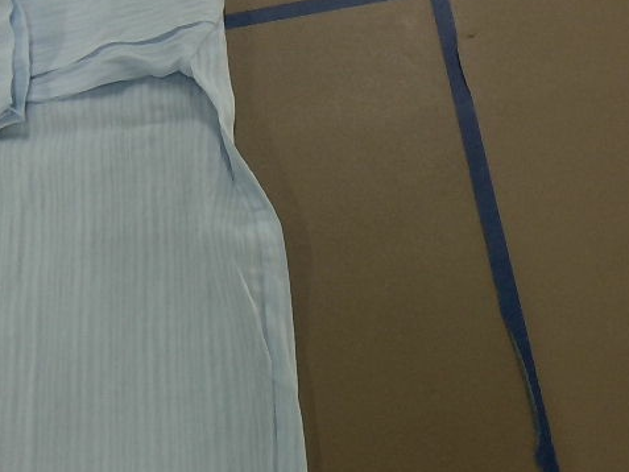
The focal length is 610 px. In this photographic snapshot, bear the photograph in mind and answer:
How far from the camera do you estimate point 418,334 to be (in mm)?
289

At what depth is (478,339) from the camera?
0.29 meters

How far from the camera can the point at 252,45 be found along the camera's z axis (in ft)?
1.15

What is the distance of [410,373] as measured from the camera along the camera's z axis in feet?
0.93

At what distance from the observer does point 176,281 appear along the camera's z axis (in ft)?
0.99

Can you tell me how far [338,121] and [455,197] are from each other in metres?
0.07

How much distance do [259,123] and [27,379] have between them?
0.579ft

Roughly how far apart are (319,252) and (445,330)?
0.07 meters

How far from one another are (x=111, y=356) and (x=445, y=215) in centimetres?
17.9

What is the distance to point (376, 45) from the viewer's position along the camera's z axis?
1.124ft

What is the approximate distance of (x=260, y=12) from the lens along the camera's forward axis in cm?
35.7

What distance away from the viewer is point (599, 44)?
0.33 metres

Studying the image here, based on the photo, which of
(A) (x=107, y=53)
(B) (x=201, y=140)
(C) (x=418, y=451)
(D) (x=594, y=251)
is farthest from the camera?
(A) (x=107, y=53)

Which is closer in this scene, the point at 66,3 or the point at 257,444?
the point at 257,444

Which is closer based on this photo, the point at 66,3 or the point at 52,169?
the point at 52,169

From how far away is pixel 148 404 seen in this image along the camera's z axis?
28.4 cm

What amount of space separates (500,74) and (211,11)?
0.533 ft

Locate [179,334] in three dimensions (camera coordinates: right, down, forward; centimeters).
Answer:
(-6.6, 4.8, 29.5)

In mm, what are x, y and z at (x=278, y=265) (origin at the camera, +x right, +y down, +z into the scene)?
(-18, 15, 302)

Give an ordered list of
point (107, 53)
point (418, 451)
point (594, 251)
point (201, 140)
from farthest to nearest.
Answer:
point (107, 53) → point (201, 140) → point (594, 251) → point (418, 451)

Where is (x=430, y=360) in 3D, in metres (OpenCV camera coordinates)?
(0.054, 0.058, 0.284)

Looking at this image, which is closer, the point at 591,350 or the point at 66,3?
the point at 591,350

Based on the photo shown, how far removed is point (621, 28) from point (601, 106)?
49mm
